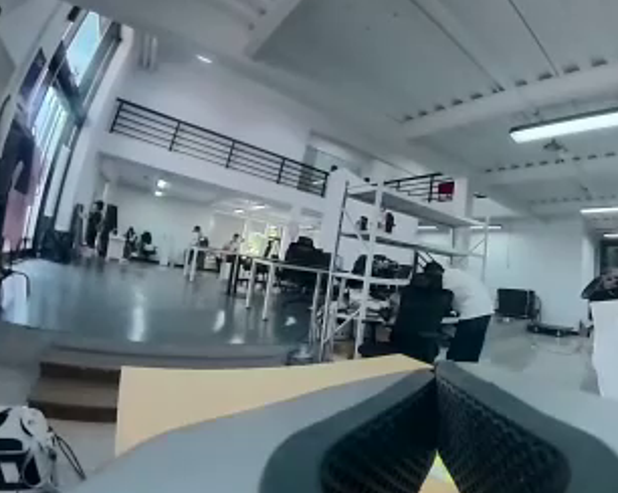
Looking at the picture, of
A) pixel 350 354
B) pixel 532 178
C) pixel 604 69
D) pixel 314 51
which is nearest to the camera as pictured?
pixel 604 69

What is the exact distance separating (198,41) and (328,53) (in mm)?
1046

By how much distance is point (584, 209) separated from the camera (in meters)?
3.490

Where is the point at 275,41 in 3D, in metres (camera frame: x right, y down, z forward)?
(-0.388, -1.702, 2.377)

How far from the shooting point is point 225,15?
217.5 cm

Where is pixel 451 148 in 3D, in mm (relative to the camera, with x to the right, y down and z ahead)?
(1800, -1306, 3552)

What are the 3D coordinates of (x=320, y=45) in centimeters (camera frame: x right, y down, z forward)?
(-0.9, -165.0, 229.4)

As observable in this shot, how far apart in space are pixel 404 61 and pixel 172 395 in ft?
8.541

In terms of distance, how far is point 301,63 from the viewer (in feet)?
8.538

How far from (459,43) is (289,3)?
1221 mm

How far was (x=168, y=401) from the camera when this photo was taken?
0.686m

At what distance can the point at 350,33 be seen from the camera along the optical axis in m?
2.049

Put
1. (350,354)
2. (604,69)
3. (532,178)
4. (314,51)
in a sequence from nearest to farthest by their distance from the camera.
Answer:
1. (604,69)
2. (314,51)
3. (350,354)
4. (532,178)

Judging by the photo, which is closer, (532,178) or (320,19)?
(320,19)

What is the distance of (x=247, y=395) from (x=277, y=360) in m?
1.983

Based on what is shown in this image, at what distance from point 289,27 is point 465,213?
3.268 metres

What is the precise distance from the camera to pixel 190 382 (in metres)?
0.806

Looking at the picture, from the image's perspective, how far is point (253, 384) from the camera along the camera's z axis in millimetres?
855

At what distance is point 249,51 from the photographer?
230.5 cm

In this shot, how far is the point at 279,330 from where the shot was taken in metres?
3.264

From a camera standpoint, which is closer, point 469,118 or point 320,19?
point 320,19

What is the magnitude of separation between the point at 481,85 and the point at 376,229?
5.284 ft

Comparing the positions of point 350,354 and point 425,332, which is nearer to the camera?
point 425,332
